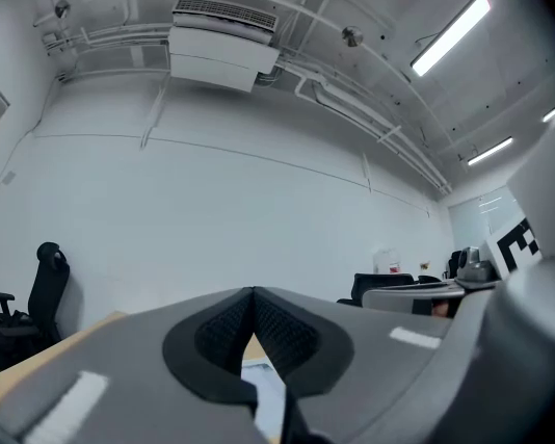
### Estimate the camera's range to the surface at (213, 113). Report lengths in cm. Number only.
131.4

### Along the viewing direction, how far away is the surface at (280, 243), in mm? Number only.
1272

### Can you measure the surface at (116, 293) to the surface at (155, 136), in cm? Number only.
127.6

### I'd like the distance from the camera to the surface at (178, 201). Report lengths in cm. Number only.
99.1

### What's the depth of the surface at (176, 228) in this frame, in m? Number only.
0.948

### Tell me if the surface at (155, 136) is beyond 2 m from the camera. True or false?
false

